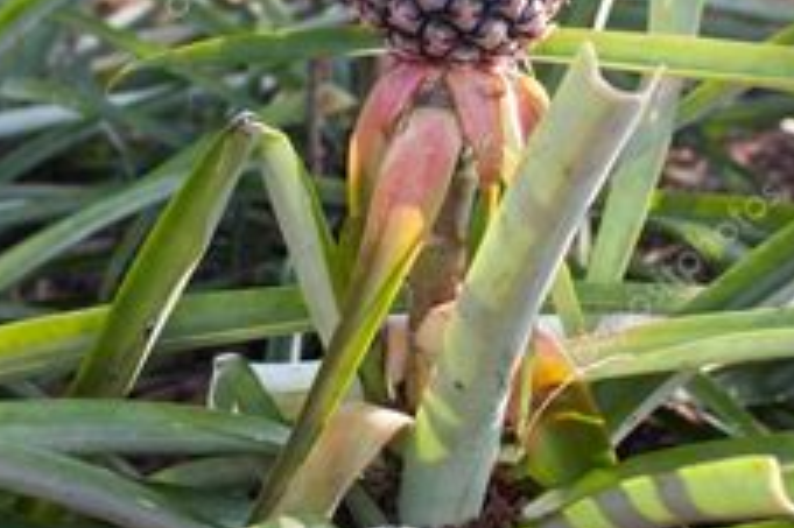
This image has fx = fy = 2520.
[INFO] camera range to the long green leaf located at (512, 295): 113 cm.
